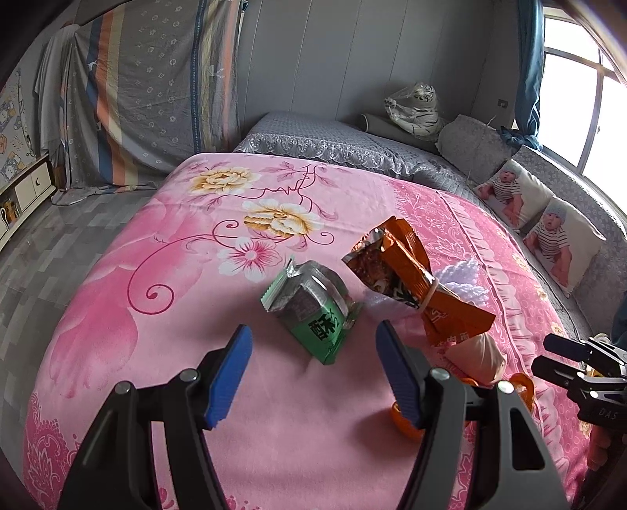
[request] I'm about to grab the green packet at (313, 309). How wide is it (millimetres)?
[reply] 72 mm
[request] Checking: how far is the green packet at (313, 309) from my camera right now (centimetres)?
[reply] 17.0 cm
